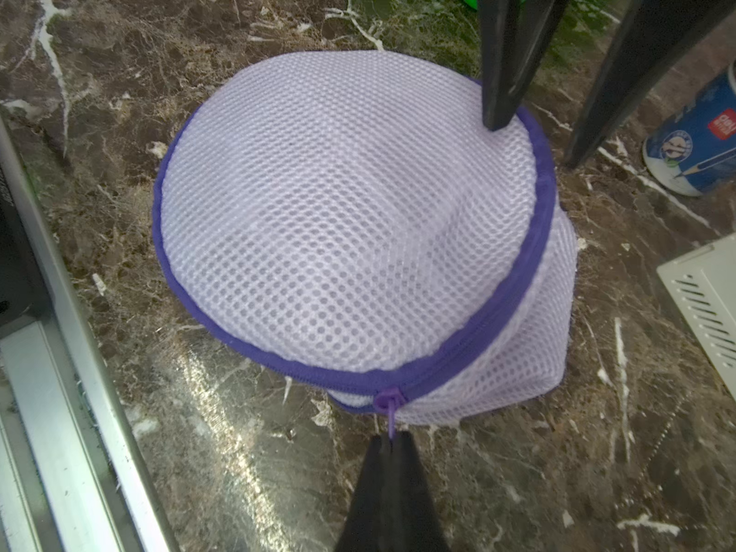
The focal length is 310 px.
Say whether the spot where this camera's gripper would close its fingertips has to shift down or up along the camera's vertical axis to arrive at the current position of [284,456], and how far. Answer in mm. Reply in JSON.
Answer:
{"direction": "down", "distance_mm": 43}

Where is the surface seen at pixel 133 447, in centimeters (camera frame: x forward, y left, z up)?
(17.5, 12.7, -8.7)

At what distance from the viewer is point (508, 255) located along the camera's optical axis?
0.357 feet

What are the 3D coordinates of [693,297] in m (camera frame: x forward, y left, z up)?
(0.204, -0.228, -0.014)

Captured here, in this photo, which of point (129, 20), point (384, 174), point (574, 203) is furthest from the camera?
point (129, 20)

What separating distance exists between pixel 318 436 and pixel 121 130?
252 mm

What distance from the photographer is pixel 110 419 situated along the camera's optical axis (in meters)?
0.179

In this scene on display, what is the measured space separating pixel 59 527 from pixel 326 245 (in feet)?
0.645

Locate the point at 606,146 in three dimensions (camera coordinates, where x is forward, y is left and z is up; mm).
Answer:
(263, -211, 107)

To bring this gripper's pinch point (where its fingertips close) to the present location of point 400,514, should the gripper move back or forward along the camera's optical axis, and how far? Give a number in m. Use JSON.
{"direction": "back", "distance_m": 0.030}

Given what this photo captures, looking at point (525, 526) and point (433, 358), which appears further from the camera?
point (525, 526)

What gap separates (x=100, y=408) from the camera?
0.592 feet

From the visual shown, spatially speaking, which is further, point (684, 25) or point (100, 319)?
point (100, 319)

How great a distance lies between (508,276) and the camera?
106 millimetres

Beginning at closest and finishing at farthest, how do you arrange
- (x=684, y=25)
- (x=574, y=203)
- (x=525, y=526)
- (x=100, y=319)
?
(x=684, y=25) < (x=525, y=526) < (x=100, y=319) < (x=574, y=203)

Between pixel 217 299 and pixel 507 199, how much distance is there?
112mm

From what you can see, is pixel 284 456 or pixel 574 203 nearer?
pixel 284 456

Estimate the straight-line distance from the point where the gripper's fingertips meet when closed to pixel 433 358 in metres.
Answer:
0.031

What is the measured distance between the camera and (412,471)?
0.075m

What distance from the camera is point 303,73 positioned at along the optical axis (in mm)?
144

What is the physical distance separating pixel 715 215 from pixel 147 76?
0.483m

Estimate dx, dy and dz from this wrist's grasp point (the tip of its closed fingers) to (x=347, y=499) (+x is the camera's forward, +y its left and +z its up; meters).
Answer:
(0.075, 0.016, -0.064)

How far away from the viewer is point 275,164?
0.398ft

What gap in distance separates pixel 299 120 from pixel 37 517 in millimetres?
223

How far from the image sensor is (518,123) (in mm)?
133

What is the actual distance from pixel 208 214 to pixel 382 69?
0.100m

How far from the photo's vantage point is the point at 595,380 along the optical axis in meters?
0.196
